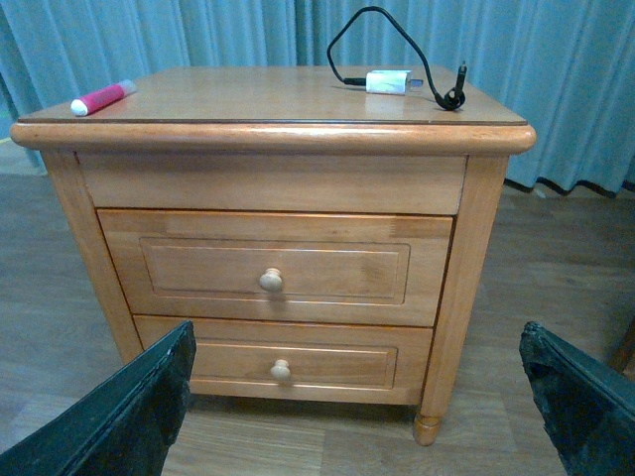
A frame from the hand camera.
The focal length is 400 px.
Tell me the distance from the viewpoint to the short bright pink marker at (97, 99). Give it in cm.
That's 39.6 cm.
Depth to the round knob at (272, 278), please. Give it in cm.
Roughly 42.2 cm.
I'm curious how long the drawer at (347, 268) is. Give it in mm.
Somewhere around 366 mm.
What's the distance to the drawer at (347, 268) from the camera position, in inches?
16.9 in.
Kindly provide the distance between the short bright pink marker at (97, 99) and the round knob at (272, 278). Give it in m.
About 0.254 m.
